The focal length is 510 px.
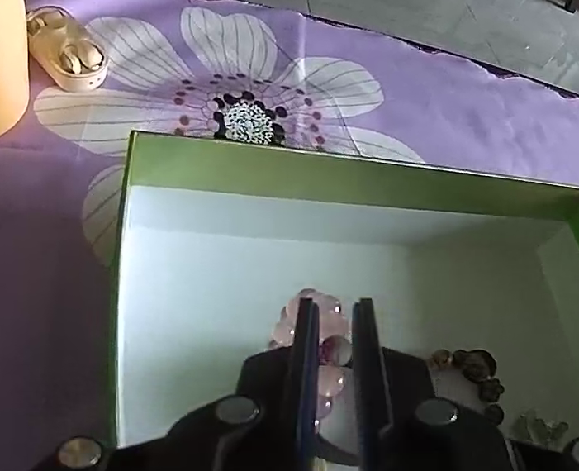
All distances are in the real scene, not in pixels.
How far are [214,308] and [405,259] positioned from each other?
11.7 cm

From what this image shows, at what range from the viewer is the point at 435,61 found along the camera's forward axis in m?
0.43

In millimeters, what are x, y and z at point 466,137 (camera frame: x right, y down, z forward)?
(140, -77, 381)

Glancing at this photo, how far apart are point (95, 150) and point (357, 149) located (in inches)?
6.58

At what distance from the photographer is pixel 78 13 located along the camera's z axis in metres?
0.32

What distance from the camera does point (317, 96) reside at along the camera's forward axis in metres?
0.34

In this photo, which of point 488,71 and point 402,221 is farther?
point 488,71

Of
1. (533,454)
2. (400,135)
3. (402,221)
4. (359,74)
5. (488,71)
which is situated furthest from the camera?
(488,71)

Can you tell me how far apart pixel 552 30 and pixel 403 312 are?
76.89 inches

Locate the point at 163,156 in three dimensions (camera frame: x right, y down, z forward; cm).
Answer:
(-5.3, -3.2, 20.6)

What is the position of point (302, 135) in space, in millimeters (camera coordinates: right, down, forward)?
(8, -65, 323)

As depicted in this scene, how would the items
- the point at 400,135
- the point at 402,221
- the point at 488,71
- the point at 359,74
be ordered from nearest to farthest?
the point at 402,221 → the point at 400,135 → the point at 359,74 → the point at 488,71

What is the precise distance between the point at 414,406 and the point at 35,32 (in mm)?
311

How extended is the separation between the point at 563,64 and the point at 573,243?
164.1 centimetres

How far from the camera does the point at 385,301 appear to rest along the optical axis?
0.27 m

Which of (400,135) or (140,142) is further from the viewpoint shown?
(400,135)

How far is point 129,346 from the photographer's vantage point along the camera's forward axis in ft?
0.71

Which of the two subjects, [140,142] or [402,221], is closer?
[140,142]

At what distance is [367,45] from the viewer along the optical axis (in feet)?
1.34

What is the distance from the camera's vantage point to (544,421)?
0.26m

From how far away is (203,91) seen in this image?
314mm

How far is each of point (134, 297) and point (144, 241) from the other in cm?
3.1

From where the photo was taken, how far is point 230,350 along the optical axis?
0.766ft
